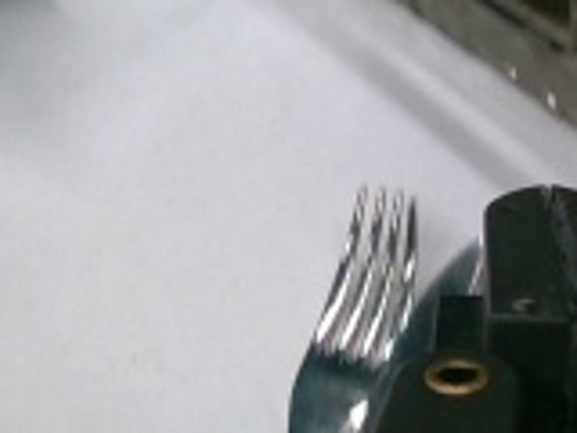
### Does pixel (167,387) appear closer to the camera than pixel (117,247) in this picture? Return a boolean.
True

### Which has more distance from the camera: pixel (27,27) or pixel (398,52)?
pixel (27,27)

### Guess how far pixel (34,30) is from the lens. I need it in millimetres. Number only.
324

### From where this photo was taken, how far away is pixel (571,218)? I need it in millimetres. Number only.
93

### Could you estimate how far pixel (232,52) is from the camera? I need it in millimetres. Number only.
281

